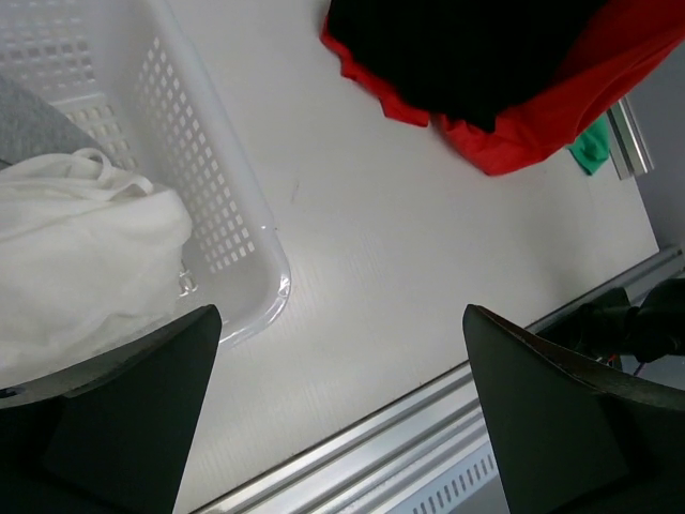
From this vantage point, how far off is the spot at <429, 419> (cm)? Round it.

44 cm

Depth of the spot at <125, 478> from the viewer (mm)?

87 mm

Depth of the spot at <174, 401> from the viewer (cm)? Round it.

11 cm

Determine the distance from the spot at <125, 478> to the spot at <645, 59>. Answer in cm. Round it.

54 cm

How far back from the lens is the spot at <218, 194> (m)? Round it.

0.30 m

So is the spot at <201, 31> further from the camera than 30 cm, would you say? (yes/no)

Yes

